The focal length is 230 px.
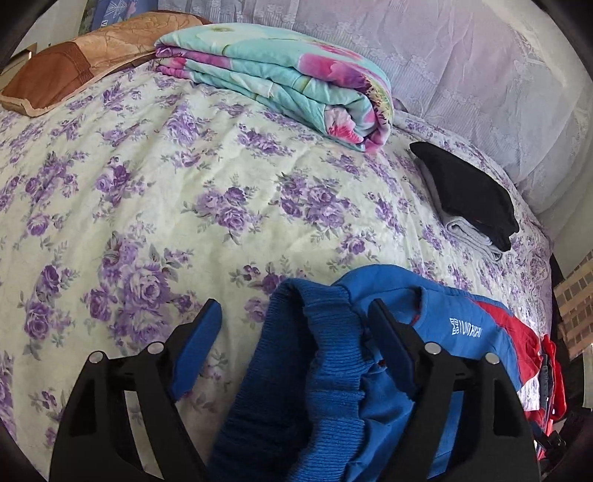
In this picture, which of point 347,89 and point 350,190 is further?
point 347,89

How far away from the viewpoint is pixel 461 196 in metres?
0.305

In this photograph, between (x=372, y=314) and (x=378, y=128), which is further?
(x=378, y=128)

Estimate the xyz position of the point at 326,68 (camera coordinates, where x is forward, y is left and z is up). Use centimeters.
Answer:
(24.1, -4.4, 23.9)

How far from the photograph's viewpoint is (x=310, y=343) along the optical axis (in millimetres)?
106

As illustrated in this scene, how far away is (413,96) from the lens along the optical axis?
51.7 centimetres

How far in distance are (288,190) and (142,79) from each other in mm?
302

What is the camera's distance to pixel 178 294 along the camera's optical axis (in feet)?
0.366

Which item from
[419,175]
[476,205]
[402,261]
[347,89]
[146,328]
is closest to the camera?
[146,328]

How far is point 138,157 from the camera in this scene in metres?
0.142

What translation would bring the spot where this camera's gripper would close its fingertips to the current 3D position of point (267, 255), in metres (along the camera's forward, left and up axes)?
(0.018, 0.017, 0.027)

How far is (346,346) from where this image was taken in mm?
92

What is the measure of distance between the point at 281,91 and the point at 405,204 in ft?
0.769

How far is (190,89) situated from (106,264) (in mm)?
276

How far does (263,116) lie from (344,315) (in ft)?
0.843

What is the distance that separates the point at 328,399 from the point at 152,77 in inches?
16.75

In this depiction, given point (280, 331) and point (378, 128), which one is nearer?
point (280, 331)

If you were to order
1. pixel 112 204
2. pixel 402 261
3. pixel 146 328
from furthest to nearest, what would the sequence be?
pixel 402 261, pixel 112 204, pixel 146 328

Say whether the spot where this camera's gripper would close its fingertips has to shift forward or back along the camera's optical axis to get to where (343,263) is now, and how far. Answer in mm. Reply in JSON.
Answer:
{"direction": "forward", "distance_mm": 35}

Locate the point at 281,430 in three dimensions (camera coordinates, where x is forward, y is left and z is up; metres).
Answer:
(0.083, 0.006, -0.090)

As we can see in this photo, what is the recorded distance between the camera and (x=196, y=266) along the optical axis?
12.5 cm

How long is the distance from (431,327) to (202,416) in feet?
0.500

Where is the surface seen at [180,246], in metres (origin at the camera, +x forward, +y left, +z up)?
(0.127, 0.070, -0.002)

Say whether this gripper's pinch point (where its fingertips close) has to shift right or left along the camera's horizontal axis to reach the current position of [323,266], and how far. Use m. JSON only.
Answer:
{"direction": "right", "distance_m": 0.020}

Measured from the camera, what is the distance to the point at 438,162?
0.341m

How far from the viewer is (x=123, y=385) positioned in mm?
51

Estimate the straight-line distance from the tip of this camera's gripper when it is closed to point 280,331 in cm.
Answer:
2.5
